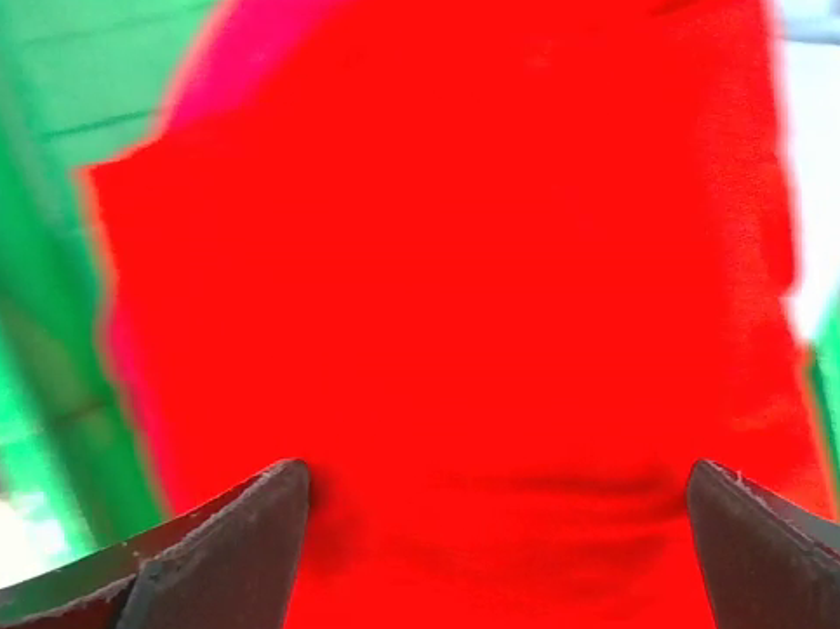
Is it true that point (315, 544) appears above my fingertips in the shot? No.
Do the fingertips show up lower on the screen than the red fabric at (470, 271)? Yes.
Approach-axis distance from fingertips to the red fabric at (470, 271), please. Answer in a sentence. The forward distance from the fingertips along the tool axis to the red fabric at (470, 271) is 4.7 centimetres.
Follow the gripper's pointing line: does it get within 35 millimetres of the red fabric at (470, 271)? Yes.
